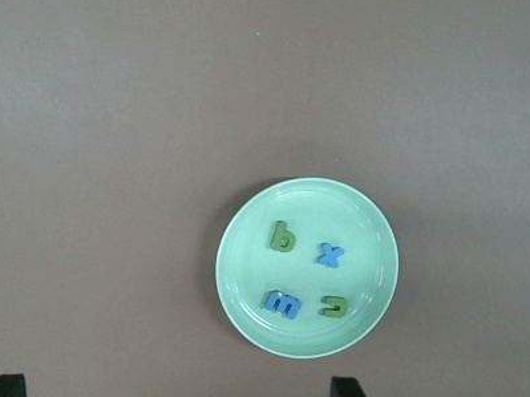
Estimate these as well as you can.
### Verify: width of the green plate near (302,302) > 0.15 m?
Yes.

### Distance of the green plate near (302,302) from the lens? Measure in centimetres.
Depth: 58.2 cm.

